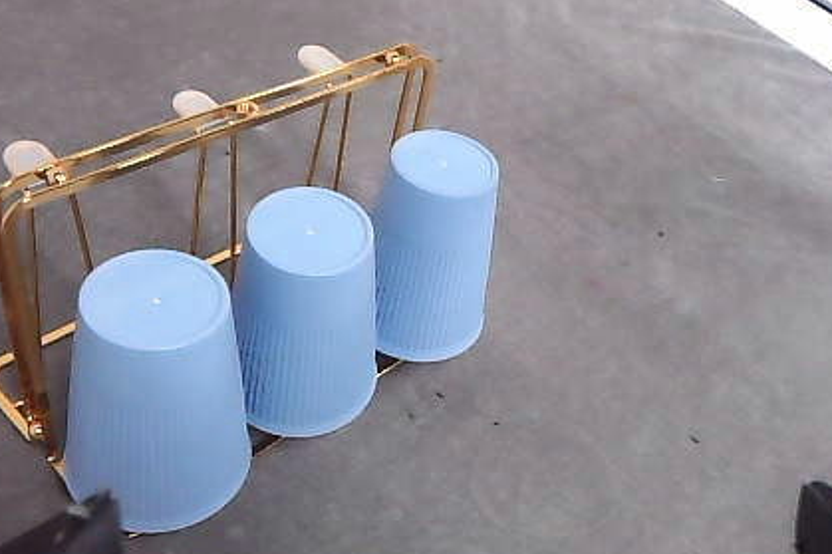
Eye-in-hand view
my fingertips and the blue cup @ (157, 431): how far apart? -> 0.275 m
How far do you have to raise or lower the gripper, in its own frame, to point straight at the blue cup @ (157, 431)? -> 0.109 m down
